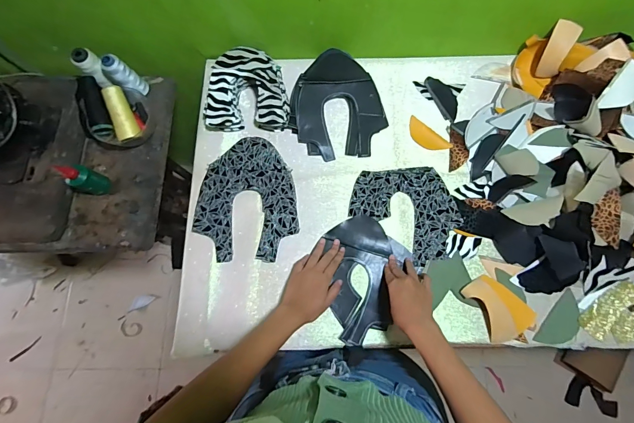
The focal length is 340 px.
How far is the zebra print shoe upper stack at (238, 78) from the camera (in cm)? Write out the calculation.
Opposite edges: (204, 105), (290, 106)
Real size ≈ 18.2 cm
Size in pixels = √((290 − 204)² + (106 − 105)²) = 86 px
Depth = focal length × real size ÷ size in pixels = 340 × 18.2 ÷ 86 = 72.0 cm
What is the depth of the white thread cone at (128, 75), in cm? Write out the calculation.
Opposite edges: (100, 58), (146, 96)
Real size ≈ 12.4 cm
Size in pixels = √((146 − 100)² + (96 − 58)²) = 60 px
Depth = focal length × real size ÷ size in pixels = 340 × 12.4 ÷ 60 = 70.3 cm
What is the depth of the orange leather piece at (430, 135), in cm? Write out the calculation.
Opposite edges: (410, 117), (451, 148)
Real size ≈ 10.9 cm
Size in pixels = √((451 − 410)² + (148 − 117)²) = 51 px
Depth = focal length × real size ÷ size in pixels = 340 × 10.9 ÷ 51 = 72.7 cm
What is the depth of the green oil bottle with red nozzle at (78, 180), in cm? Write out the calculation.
Opposite edges: (52, 168), (111, 190)
Real size ≈ 12.3 cm
Size in pixels = √((111 − 52)² + (190 − 168)²) = 63 px
Depth = focal length × real size ÷ size in pixels = 340 × 12.3 ÷ 63 = 66.4 cm
